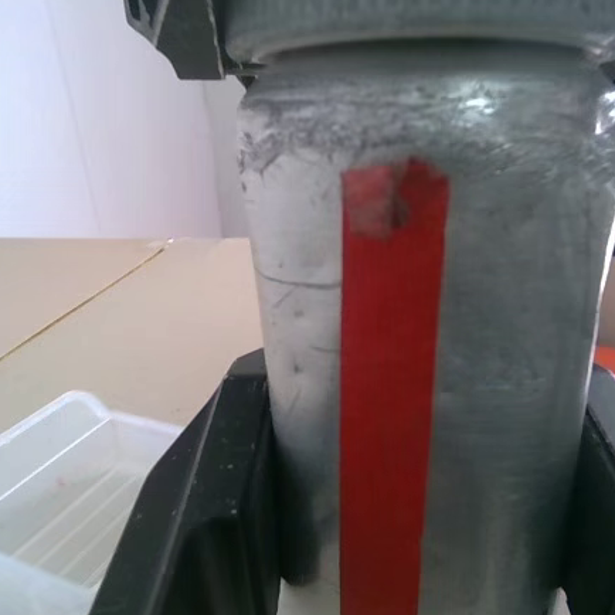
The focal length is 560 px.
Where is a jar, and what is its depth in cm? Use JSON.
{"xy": [393, 411], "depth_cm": 5.9}
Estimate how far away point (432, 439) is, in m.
0.060
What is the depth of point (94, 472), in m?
0.259
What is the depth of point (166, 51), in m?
0.065
